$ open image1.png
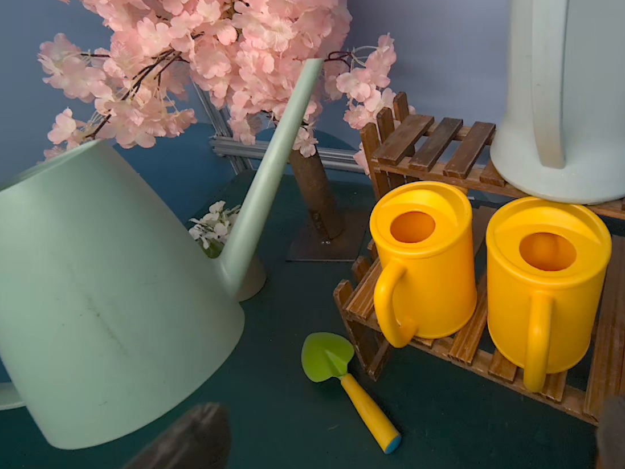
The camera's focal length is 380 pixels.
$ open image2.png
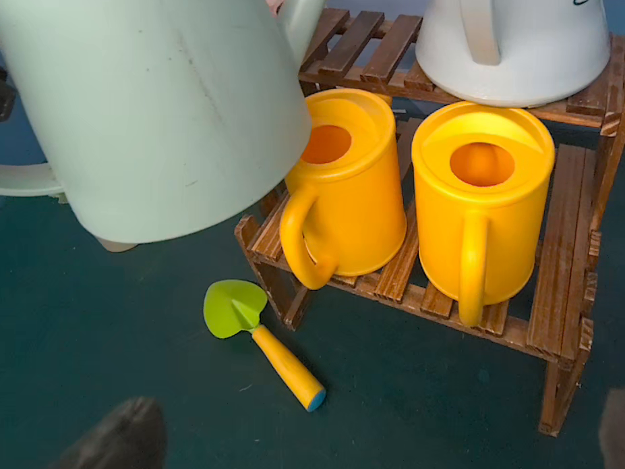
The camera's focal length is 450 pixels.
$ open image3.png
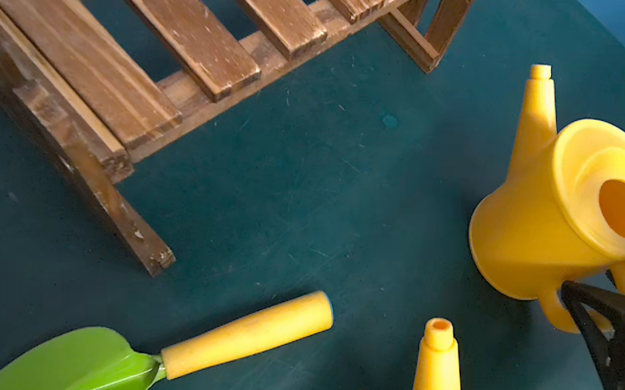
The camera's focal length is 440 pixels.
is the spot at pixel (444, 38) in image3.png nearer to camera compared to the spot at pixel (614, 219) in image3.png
no
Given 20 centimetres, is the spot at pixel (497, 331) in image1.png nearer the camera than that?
no
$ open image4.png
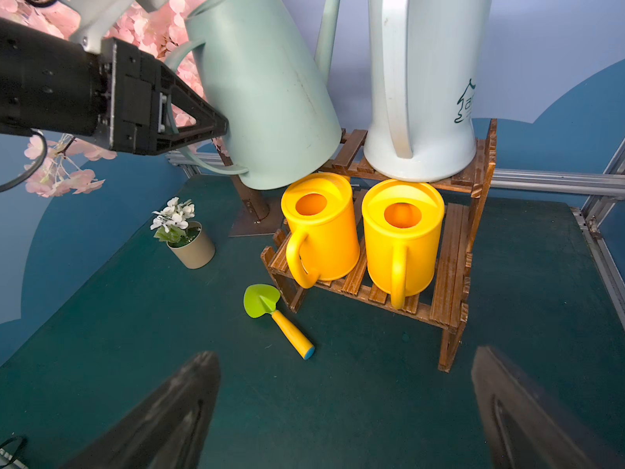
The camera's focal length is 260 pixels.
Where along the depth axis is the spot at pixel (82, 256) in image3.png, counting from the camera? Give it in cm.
30.8
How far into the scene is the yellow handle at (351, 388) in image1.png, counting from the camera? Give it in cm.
51.3
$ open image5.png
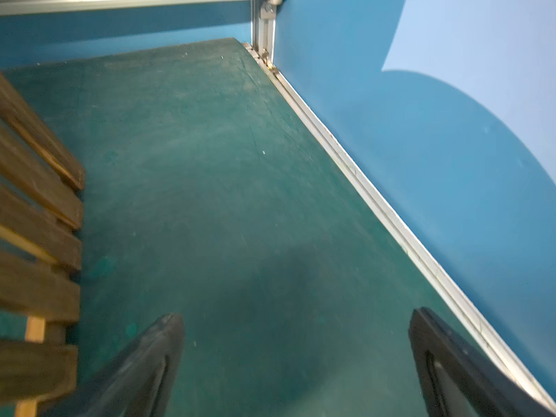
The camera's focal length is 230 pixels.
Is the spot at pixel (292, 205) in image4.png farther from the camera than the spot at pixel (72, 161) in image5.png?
yes
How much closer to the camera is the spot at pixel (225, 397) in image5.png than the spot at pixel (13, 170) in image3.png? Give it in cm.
16.1
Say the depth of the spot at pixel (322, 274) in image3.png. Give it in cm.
32.2
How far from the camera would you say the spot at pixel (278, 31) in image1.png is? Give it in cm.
41.9
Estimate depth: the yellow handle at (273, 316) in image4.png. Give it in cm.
52.6
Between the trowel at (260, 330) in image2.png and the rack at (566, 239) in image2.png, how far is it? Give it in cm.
33.3
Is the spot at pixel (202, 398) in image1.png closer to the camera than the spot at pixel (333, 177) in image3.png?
no
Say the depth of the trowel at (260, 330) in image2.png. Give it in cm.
53.7
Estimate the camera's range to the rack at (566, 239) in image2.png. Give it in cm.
36.7
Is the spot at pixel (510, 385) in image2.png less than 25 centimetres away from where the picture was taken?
no
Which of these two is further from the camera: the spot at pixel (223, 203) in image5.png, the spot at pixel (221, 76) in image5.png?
spot at pixel (221, 76) in image5.png
